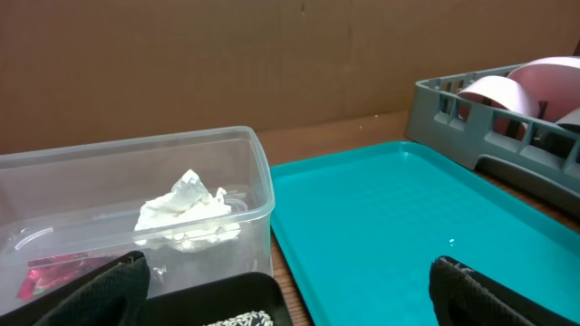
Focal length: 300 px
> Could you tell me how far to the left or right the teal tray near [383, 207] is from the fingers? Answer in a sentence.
In the left-right direction, the teal tray near [383, 207] is displaced from the claw by 12.0cm right.
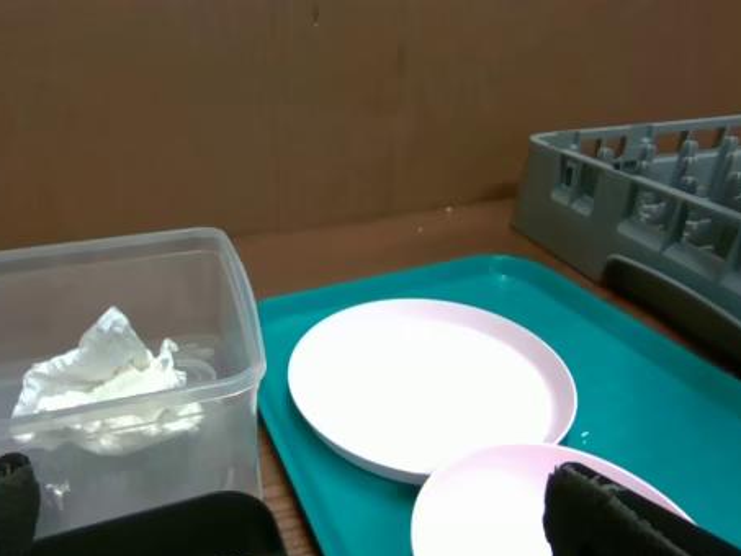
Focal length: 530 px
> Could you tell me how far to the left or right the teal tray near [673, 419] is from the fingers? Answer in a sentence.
In the left-right direction, the teal tray near [673, 419] is displaced from the claw by 24.1cm right.
